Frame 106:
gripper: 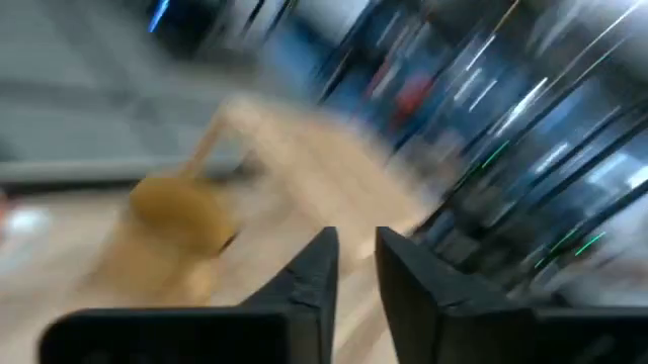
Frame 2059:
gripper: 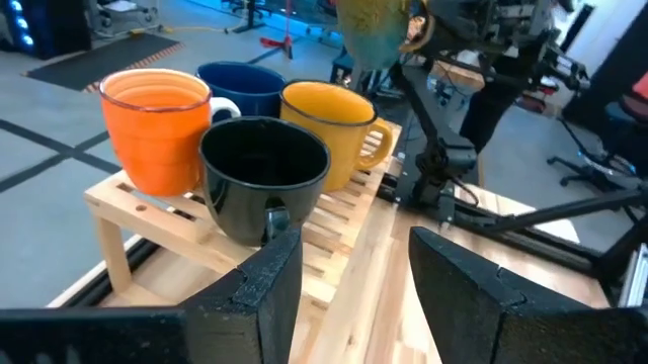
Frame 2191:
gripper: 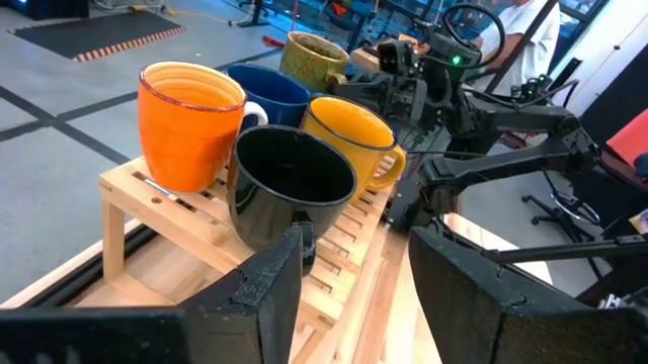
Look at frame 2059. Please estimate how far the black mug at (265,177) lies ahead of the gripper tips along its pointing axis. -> 20.9 cm
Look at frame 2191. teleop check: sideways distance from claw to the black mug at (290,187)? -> Left 4.8 cm
